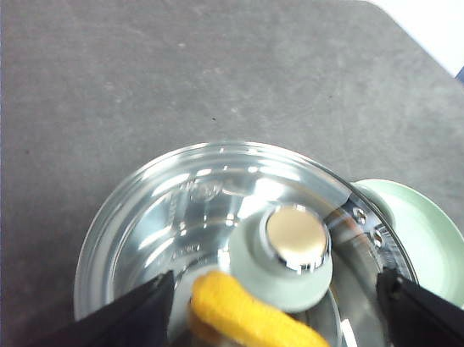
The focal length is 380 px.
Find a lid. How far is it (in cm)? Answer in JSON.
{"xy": [172, 217], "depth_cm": 31.8}
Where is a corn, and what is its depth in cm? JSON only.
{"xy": [255, 325], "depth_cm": 28.2}
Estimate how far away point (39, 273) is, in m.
0.352
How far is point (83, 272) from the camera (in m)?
0.231
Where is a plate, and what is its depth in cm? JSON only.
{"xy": [433, 240], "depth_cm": 54.4}
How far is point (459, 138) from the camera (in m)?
0.733
